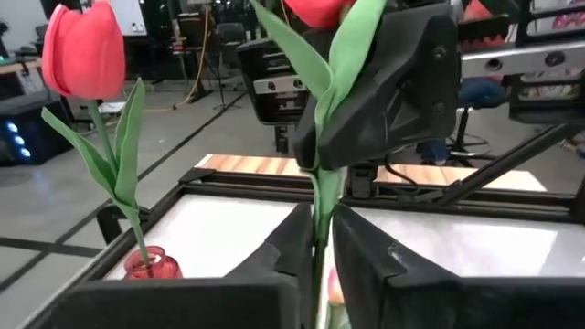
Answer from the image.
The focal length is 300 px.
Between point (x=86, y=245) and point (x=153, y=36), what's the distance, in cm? 364 cm
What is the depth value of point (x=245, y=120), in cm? 348 cm
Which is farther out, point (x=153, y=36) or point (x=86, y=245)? point (x=153, y=36)
